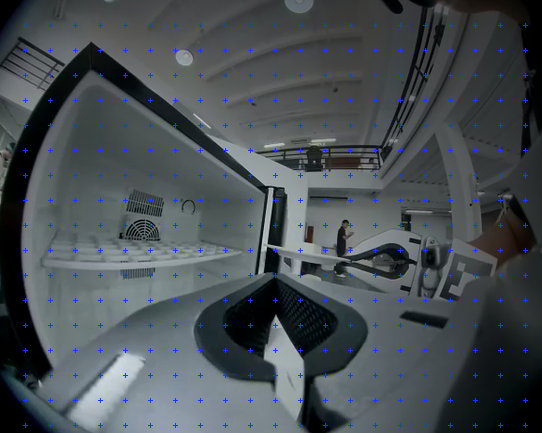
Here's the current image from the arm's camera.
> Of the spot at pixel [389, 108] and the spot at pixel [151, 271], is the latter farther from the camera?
no
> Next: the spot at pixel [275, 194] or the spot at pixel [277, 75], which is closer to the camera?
The closer one is the spot at pixel [275, 194].
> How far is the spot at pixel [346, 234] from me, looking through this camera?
About 3.93m.
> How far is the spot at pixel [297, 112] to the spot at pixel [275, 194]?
Somewhere around 5.66m.
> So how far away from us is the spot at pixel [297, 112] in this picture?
Maybe 4.43m.
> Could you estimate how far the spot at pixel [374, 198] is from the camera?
The spot at pixel [374, 198] sits about 3.76m away.
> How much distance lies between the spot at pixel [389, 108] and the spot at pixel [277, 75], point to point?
Somewhere around 3.55m.
